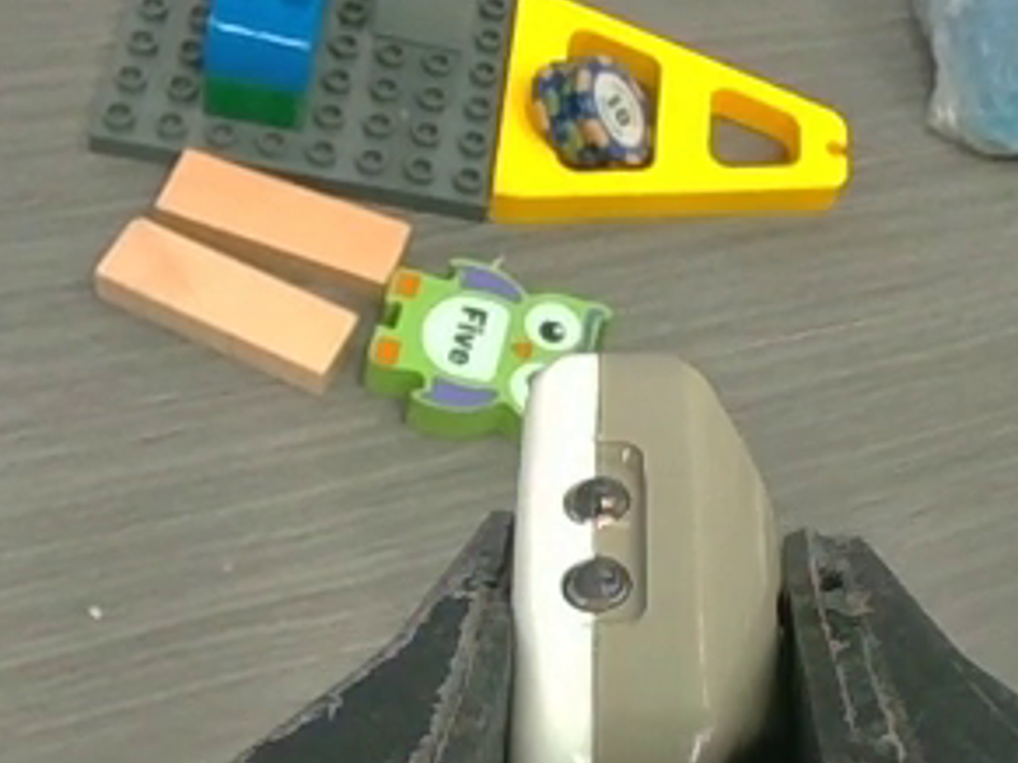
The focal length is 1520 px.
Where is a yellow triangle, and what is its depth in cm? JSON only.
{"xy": [687, 187], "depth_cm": 52.0}
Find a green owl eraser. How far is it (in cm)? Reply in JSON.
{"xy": [470, 334], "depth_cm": 46.3}
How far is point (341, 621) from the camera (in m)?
0.426
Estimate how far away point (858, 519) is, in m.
0.489
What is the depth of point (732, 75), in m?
0.551
